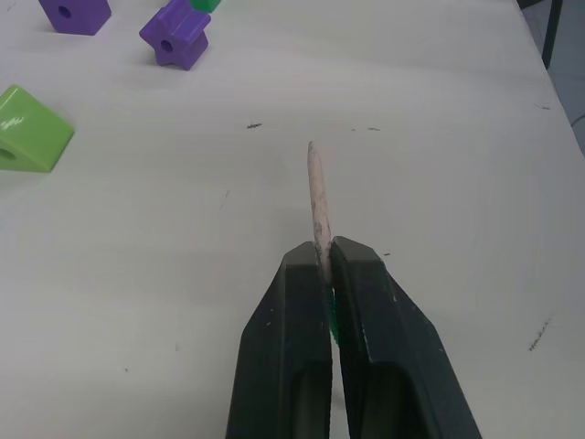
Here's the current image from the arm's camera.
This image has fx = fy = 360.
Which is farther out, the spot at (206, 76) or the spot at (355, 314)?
The spot at (206, 76)
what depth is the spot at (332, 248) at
0.09 meters
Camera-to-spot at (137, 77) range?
0.21 meters
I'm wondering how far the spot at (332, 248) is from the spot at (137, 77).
0.18 meters
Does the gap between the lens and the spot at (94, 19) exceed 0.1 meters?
Yes
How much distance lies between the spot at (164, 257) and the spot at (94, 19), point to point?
0.20 meters
